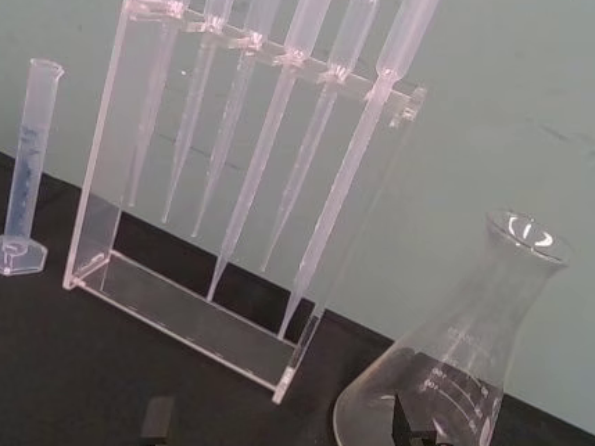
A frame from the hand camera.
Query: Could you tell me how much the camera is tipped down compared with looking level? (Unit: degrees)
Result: 25°
